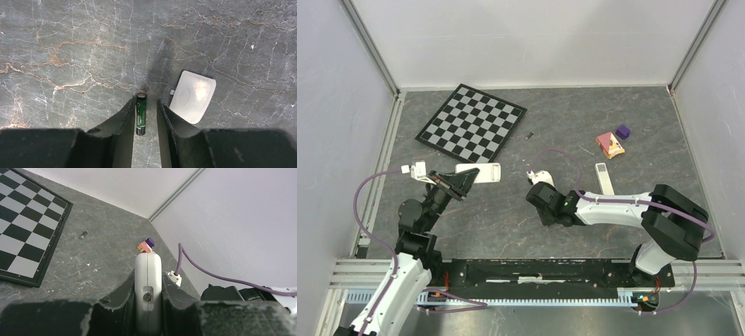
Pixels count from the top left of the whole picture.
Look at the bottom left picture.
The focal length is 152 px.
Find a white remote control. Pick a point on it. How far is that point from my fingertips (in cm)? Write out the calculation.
Where the fingertips would meet: pixel (149, 271), depth ≈ 14.9 cm
White remote control: pixel (148, 264), depth ≈ 9.1 cm
Forward = object depth − fingertip depth = 9.1 − 14.9 = -5.8 cm
Right of the fingertips ≈ 0.1 cm
Down from the fingertips ≈ -1.1 cm
Straight-line distance = √(forward² + right² + down²) = √((-5.8)² + 0.1² + (-1.1)²) = 5.9 cm
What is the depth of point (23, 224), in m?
0.313
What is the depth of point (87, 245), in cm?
44.2
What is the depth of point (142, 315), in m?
0.087
